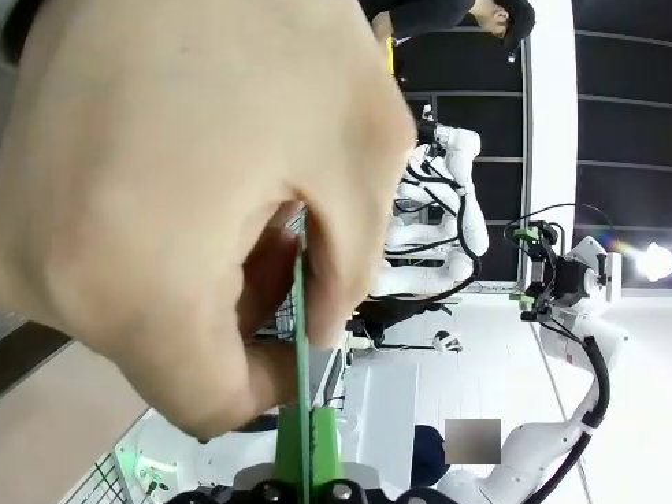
the spot at pixel (627, 34) camera depth (metres): 4.41
estimated 3D distance, the spot at pixel (485, 44) to the spot at pixel (576, 128) (metres): 1.35
the spot at pixel (576, 128) distance to camera (metres): 4.90
the spot at pixel (661, 112) depth estimate (metres): 4.56
viewer distance to the spot at pixel (598, 29) (metres): 4.49
line length the spot at pixel (598, 29) to the spot at pixel (627, 34) (metres): 0.35
the spot at pixel (56, 389) z-depth (metres): 0.52
greater camera distance (the spot at pixel (570, 386), the spot at pixel (485, 44)): spot at pixel (485, 44)
